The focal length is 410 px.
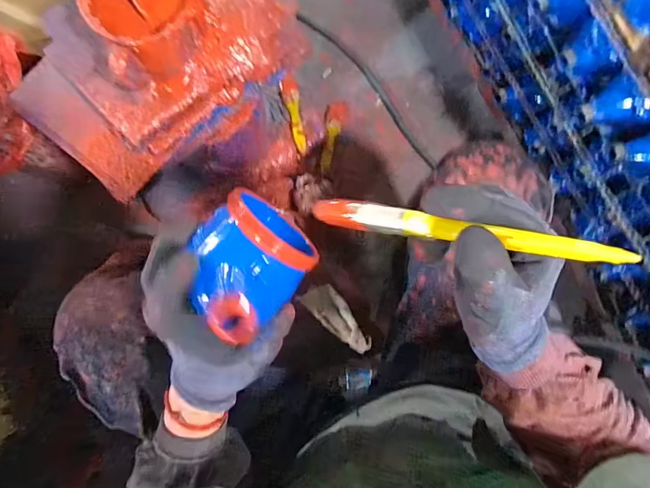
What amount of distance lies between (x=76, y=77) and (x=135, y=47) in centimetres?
15.2

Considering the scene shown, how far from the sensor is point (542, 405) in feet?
0.986

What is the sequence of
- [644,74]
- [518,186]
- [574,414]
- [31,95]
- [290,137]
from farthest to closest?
[290,137]
[31,95]
[644,74]
[518,186]
[574,414]

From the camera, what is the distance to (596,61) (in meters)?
0.555

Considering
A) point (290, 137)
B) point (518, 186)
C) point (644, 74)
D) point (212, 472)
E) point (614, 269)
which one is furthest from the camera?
point (290, 137)

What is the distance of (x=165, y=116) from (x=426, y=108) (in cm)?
57.4

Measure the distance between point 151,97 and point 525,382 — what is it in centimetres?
55.7

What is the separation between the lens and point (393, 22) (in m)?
0.892

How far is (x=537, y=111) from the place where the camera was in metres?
0.702

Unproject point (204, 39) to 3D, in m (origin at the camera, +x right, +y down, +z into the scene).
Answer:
(-0.157, -0.265, 0.529)

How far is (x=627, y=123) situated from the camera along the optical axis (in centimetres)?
56.6

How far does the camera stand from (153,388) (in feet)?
1.324

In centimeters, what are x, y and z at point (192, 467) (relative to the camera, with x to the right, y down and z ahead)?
(-11.2, 18.9, 33.7)

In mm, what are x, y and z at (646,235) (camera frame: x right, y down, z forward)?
(468, -11, 595)

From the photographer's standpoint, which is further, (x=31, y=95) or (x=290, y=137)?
(x=290, y=137)

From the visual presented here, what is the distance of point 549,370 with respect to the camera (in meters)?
0.298

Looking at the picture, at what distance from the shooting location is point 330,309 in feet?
2.730

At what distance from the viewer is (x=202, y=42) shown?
0.531 m

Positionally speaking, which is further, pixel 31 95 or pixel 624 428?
pixel 31 95

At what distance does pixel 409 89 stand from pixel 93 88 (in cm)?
63.1

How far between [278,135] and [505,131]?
43.9 cm

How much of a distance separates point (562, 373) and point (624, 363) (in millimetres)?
581

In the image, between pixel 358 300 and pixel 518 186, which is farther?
pixel 358 300
